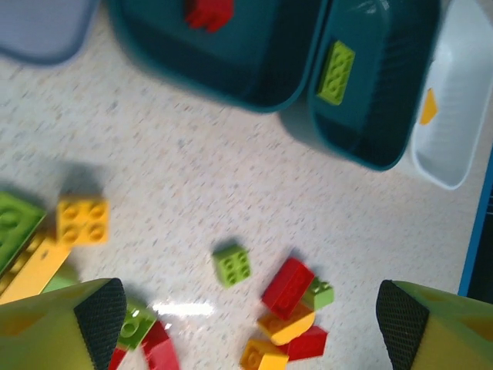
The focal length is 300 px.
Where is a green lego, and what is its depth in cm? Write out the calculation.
Pixel: (232, 262)
Edge pixels: (226, 248), (239, 281)
Apparent size = sqrt((239 - 226)**2 + (281 - 248)**2) = 35 px
Physical size ~ 3.5 cm
Depth = focal length * physical size / apparent size = 300 * 3.5 / 35 = 30.0 cm
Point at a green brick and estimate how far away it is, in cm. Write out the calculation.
Pixel: (319, 296)
Edge pixels: (311, 308), (328, 283)
Apparent size = sqrt((328 - 311)**2 + (308 - 283)**2) = 30 px
Physical size ~ 3.6 cm
Depth = focal length * physical size / apparent size = 300 * 3.6 / 30 = 36.0 cm
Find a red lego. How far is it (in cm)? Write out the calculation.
Pixel: (293, 279)
Edge pixels: (272, 311), (303, 264)
Apparent size = sqrt((303 - 272)**2 + (311 - 264)**2) = 56 px
Physical size ~ 6.3 cm
Depth = focal length * physical size / apparent size = 300 * 6.3 / 56 = 33.8 cm
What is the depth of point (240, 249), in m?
0.31
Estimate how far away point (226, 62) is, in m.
0.28
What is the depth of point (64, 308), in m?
0.07
